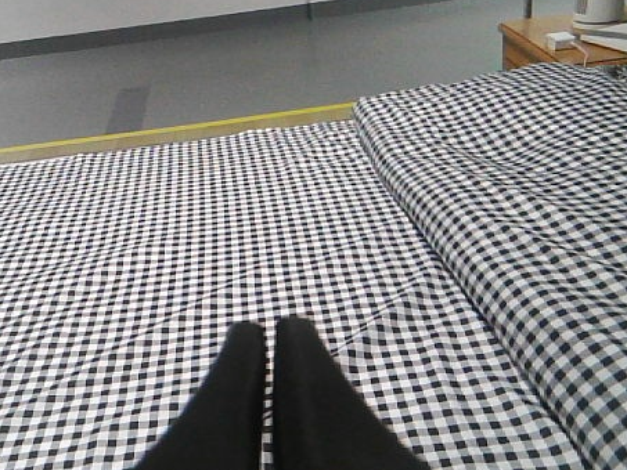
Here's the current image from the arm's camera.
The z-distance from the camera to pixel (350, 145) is one hundred thirty-four centimetres.
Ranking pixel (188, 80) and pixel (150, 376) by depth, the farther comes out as pixel (188, 80).
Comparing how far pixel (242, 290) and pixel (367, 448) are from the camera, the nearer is pixel (367, 448).
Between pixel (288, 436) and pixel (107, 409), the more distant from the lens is pixel (107, 409).
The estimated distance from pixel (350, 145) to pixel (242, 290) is fifty centimetres.
